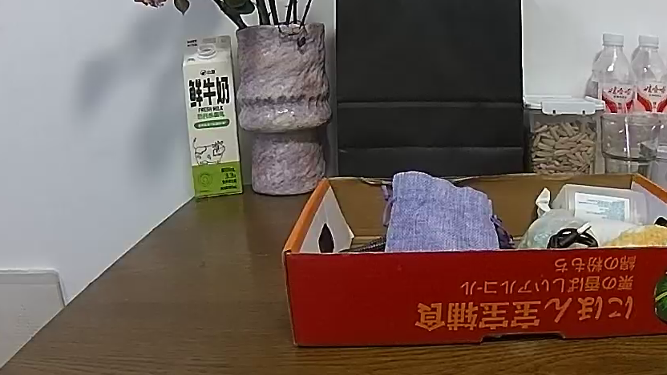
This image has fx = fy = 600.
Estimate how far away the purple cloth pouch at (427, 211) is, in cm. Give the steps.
Physical size ≈ 8.8 cm
Edge pixels: (388, 211), (492, 211)
Apparent size = 492 − 388 = 104 px
Distance from the camera = focal length × physical size / apparent size = 600 × 8.8 / 104 = 50.8 cm
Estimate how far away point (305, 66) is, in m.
0.786
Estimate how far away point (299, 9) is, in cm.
85.0
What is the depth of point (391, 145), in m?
0.815
